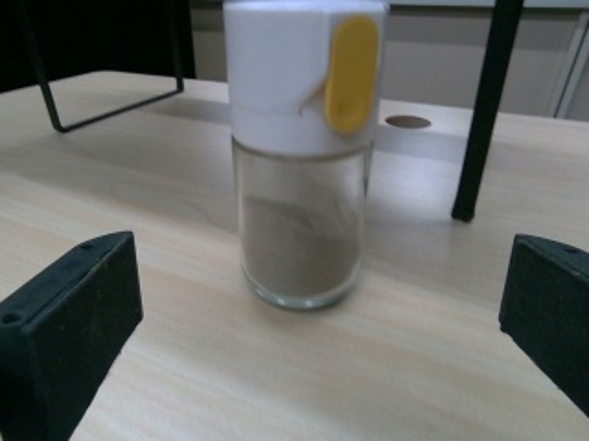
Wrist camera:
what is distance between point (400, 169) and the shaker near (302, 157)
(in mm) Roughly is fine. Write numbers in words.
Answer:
two hundred sixteen millimetres
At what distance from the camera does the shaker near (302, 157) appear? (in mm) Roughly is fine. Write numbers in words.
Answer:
one hundred sixty-four millimetres
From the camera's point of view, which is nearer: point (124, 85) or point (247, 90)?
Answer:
point (247, 90)
